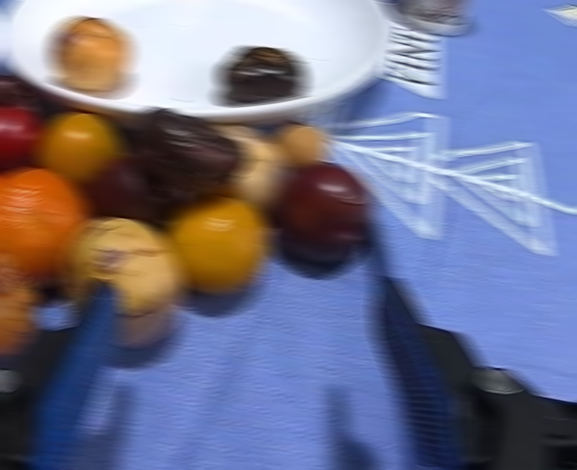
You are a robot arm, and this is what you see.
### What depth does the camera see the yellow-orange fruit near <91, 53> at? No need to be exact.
216 mm

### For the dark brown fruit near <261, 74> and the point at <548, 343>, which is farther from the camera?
The dark brown fruit near <261, 74>

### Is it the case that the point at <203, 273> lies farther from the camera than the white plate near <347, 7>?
No

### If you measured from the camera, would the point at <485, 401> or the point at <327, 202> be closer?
The point at <485, 401>

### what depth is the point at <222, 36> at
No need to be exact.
299 mm

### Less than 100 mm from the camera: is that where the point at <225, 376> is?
No

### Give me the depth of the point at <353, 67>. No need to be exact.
270 mm

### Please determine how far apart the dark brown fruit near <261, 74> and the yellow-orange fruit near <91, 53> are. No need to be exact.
90 mm

